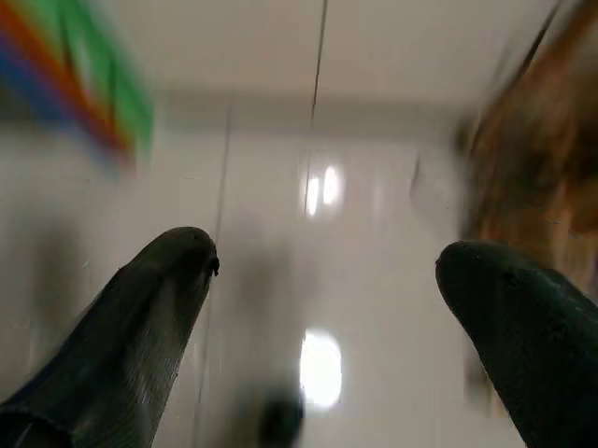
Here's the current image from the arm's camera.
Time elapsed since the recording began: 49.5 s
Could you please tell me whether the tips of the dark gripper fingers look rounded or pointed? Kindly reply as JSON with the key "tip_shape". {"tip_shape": "rounded"}
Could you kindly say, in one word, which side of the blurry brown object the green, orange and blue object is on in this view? Left
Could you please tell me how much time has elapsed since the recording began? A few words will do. 49.5 seconds
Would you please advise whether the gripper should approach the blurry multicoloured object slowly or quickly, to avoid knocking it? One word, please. Slowly
What's the z-distance of the surface at (263, 210) from the camera (mm)? About 810 mm
Please identify which of the surface at (479, 203) and the surface at (166, 239) is nearest the camera. The surface at (166, 239)
Report the depth value at the shiny floor at (318, 187). [mm] About 823 mm
What is the distance between the camera and the surface at (421, 201) (mm)? About 831 mm
